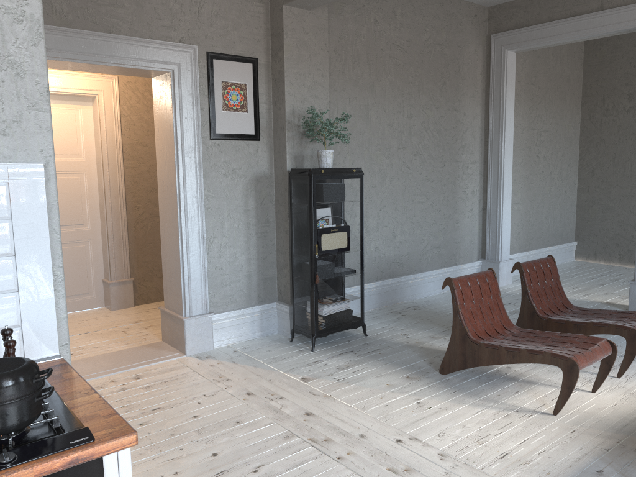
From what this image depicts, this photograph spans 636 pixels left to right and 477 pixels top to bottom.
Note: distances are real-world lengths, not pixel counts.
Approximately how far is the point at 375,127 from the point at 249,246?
181cm

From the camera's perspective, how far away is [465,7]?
620 cm

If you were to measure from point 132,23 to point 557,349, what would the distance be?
3.60 meters

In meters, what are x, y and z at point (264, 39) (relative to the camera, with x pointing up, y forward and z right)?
(1.66, 4.59, -0.64)

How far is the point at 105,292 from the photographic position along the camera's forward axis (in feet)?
19.1

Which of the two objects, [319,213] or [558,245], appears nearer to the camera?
[319,213]

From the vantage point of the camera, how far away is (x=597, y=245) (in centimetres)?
810

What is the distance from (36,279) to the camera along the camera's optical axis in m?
1.84

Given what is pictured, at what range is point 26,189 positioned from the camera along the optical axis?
1792mm

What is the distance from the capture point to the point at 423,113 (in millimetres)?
5923

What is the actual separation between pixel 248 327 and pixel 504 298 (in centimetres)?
293

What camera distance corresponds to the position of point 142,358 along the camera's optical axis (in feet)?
14.0

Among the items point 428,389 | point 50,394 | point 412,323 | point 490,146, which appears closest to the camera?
point 50,394

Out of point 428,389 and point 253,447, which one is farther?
point 428,389

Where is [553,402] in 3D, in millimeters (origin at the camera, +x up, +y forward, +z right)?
(-1030, 3450, 1329)

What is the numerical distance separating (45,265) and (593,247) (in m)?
7.88

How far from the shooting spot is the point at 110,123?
18.3ft

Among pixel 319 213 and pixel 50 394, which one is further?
pixel 319 213

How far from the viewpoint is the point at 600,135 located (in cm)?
793

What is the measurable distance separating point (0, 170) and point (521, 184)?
6.55m

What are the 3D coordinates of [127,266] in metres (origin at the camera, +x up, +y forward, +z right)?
(-0.29, 5.83, -2.27)

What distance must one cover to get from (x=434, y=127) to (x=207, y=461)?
14.3 ft

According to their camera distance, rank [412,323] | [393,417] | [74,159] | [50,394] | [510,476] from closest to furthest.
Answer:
[50,394] → [510,476] → [393,417] → [412,323] → [74,159]
